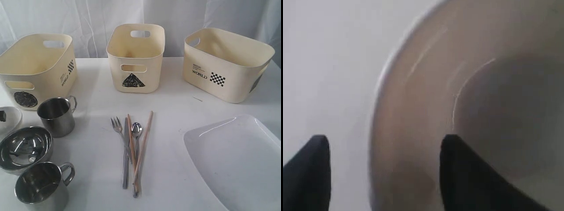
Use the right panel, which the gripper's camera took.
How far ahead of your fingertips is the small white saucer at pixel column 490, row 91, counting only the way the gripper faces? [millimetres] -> 32 millimetres
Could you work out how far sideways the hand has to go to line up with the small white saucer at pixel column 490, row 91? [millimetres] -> 46 millimetres to the right
